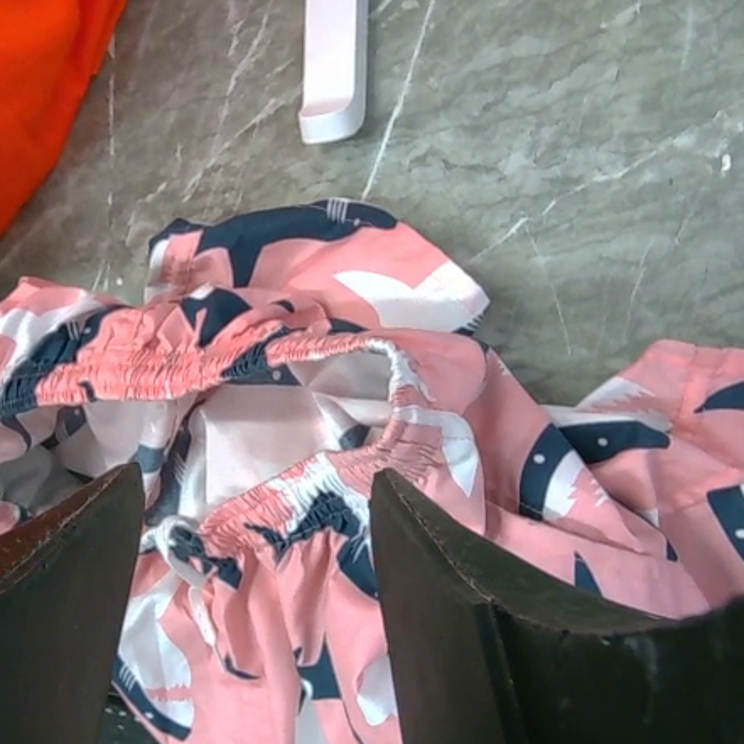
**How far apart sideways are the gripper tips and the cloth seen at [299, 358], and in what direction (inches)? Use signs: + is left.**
-0.5

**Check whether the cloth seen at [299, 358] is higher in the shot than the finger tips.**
yes

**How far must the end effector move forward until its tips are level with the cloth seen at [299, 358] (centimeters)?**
8.2

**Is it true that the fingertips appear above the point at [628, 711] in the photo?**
yes

